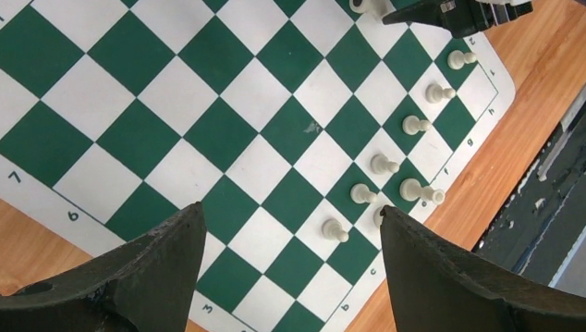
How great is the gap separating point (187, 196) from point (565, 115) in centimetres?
39.3

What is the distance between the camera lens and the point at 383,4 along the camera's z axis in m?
0.31

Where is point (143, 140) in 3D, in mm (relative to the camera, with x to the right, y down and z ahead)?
(-95, -16, 254)

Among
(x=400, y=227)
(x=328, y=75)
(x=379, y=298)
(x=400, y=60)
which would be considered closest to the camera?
(x=400, y=227)

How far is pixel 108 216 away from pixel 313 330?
182mm

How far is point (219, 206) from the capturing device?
278 mm

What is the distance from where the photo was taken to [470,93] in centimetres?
35.5

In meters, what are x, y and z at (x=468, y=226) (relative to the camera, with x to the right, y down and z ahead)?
(0.167, 0.057, 0.377)

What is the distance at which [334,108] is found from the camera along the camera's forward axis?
0.30 metres

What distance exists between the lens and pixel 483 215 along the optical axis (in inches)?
15.11

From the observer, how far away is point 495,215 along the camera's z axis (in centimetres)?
39.7

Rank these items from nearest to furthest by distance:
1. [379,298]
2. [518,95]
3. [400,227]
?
[400,227] < [379,298] < [518,95]

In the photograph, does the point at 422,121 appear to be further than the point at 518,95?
No

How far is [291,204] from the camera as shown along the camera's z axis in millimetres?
300

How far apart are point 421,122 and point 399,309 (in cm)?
21.8

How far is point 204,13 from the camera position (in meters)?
0.26

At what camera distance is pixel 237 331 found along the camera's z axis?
29.6 centimetres

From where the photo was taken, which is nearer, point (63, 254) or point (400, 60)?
point (63, 254)

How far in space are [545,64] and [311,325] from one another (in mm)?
336

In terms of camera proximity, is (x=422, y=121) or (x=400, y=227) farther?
(x=422, y=121)

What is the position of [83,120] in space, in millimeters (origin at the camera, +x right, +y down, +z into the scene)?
(-125, -27, 239)

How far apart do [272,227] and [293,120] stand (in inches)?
3.14

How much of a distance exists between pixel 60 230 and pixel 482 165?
348 mm
